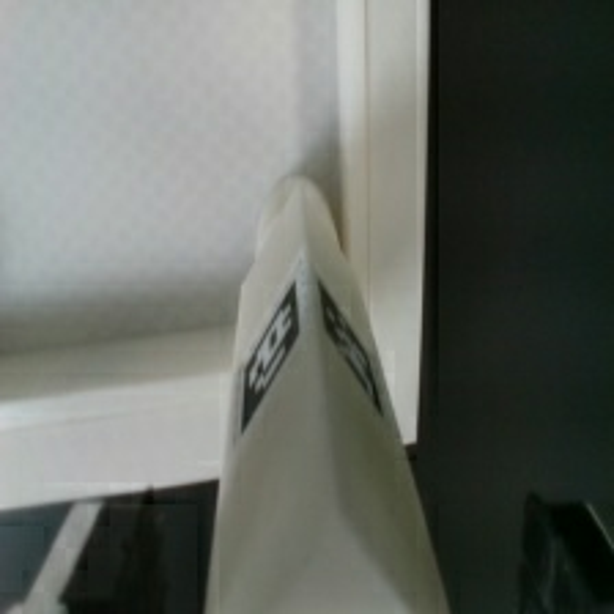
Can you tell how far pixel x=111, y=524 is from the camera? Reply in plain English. That's 78 mm.
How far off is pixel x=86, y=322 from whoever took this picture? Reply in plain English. Estimated at 184 mm.
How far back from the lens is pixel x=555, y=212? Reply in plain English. Around 192 mm.
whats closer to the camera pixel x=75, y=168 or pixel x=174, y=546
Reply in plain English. Pixel x=75, y=168 is nearer.
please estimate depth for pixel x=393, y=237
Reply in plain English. About 160 mm from the camera.
